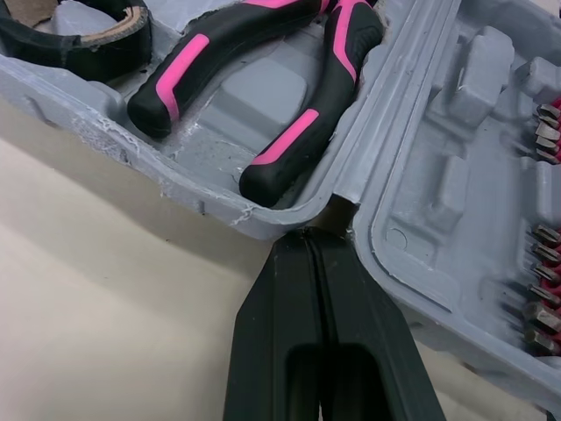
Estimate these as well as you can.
farther item, the surface at (171, 46) vs the surface at (126, 383):
surface at (171, 46)
lens-to-surface at (17, 376) distance (inches):
2.9
depth to the surface at (26, 367) (inches):
3.0
depth at the surface at (97, 31) (inches):
4.2
the surface at (121, 45) depth from viewpoint (inches):
3.8
the surface at (126, 383) / the surface at (26, 367) distance (inches):
0.8
